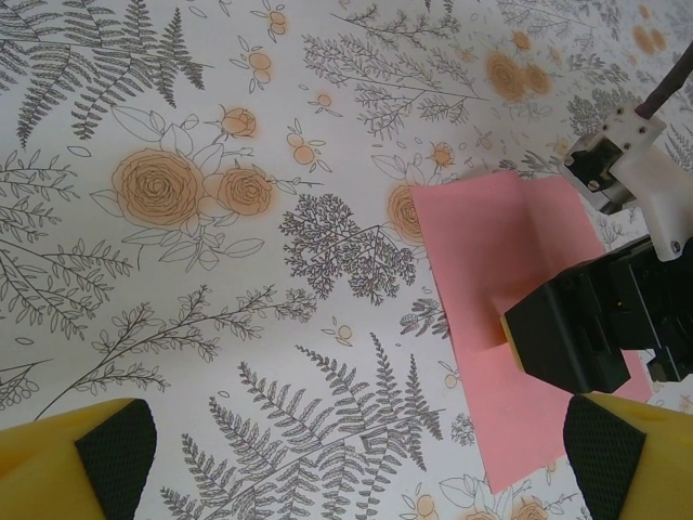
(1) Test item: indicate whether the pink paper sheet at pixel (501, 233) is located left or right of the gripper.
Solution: Right.
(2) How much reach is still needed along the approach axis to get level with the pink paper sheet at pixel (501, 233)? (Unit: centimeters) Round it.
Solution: Approx. 21 cm.
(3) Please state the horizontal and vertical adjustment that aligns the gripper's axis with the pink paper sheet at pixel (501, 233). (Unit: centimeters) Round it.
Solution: Right by 11 cm, down by 4 cm.
